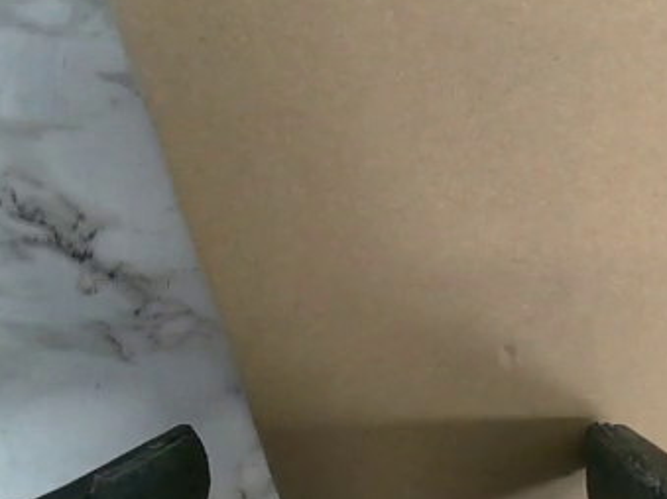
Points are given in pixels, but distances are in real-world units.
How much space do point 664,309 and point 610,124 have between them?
0.039 meters

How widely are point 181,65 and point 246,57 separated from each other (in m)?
0.010

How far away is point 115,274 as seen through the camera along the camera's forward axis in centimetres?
17.2

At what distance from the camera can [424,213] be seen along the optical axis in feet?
0.450

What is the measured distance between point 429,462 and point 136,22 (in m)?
0.094

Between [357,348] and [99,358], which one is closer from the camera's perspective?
[357,348]

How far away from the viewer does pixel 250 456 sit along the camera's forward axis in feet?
0.633

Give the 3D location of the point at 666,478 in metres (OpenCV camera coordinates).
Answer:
(0.047, 0.032, 0.102)

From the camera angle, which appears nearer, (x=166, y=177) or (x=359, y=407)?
(x=359, y=407)

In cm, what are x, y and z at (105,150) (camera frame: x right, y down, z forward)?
(-4.6, -2.0, 16.7)

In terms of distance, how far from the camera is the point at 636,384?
0.150 m

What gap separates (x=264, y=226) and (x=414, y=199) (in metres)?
0.026

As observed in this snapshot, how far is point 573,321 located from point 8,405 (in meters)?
0.118

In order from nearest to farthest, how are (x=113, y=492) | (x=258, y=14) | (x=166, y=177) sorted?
(x=113, y=492) < (x=258, y=14) < (x=166, y=177)

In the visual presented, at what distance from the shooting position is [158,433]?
0.597 ft

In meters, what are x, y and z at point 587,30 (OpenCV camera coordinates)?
(0.043, -0.037, 0.132)

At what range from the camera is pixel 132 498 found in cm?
11.2

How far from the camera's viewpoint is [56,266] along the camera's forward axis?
167mm

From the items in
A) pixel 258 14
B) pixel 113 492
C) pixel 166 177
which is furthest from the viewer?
pixel 166 177

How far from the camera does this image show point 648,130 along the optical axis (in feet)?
0.451

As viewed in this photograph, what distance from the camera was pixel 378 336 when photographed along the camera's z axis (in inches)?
5.60

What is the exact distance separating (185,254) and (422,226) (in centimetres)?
6.2

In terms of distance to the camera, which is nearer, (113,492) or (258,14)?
(113,492)
